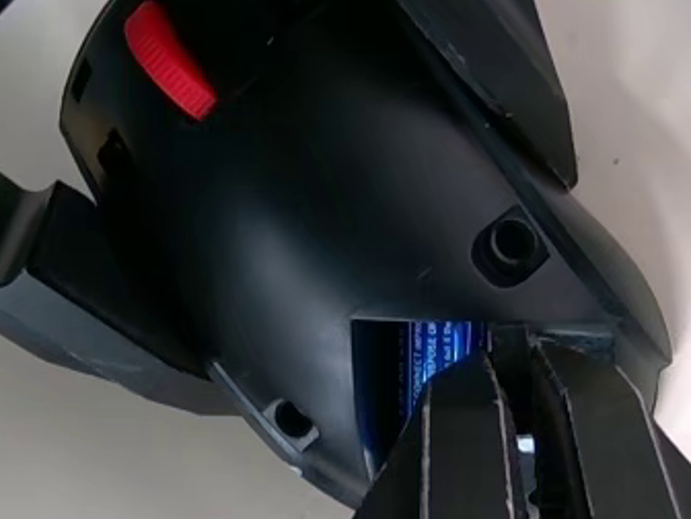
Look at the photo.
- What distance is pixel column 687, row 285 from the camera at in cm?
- 12.3cm
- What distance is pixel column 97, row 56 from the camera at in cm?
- 12.5cm
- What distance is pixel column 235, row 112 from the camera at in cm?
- 11.3cm
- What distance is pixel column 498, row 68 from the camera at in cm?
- 10.4cm
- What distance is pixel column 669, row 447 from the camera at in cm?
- 6.9cm
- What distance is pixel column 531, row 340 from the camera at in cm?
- 10.3cm
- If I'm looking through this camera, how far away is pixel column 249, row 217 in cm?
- 11.1cm
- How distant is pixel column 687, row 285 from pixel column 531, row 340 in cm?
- 3.6cm
